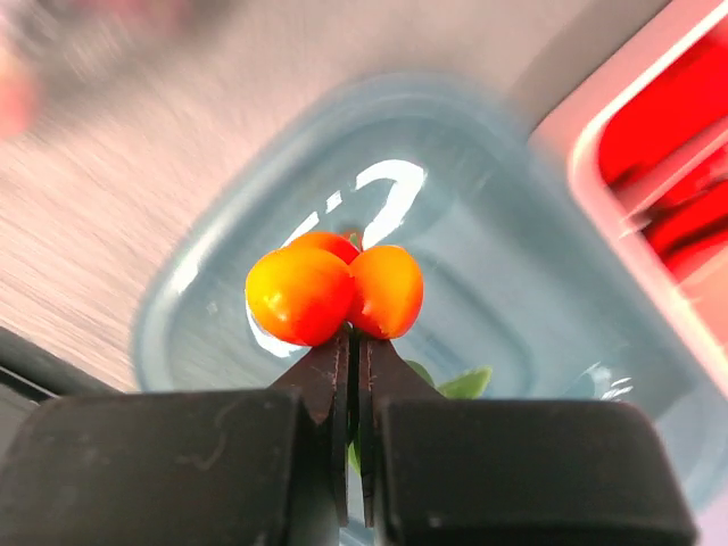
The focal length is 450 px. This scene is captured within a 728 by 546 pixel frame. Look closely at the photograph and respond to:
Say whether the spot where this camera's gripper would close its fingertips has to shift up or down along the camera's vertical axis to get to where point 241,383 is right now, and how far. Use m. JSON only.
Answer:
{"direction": "down", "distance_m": 0.065}

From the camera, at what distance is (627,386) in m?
0.353

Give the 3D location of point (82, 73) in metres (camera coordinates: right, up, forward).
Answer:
(-0.164, 0.115, 0.254)

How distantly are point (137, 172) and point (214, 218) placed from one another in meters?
0.054

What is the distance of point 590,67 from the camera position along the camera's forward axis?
0.910 feet

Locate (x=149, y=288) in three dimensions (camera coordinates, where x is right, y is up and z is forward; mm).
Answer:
(-146, -11, 300)

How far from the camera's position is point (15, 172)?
0.882 feet

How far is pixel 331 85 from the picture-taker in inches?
10.55

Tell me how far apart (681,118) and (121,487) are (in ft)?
0.921

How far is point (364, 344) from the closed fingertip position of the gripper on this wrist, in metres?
0.036

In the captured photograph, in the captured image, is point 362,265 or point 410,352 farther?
point 410,352

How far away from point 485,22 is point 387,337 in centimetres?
23.1

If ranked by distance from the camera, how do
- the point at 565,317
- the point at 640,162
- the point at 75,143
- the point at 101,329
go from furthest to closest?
the point at 565,317, the point at 101,329, the point at 75,143, the point at 640,162

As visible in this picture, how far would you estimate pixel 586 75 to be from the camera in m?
0.279

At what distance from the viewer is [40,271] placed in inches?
11.42

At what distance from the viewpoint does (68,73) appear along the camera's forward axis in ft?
0.833

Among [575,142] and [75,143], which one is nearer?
[575,142]

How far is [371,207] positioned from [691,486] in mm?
358

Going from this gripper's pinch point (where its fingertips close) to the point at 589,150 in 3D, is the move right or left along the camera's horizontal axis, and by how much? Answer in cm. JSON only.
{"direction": "right", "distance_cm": 10.9}

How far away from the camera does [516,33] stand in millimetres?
267

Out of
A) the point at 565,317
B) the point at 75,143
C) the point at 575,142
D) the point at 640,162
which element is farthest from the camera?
the point at 565,317

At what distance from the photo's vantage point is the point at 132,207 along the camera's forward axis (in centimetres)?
28.1

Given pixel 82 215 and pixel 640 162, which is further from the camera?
pixel 82 215

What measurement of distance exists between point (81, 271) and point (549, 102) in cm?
32.4

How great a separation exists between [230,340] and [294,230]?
0.094m

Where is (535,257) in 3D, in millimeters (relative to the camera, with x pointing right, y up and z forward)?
(119, 11, 313)

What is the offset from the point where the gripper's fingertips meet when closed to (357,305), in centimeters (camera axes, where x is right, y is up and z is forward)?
(0.1, 1.0, -3.5)
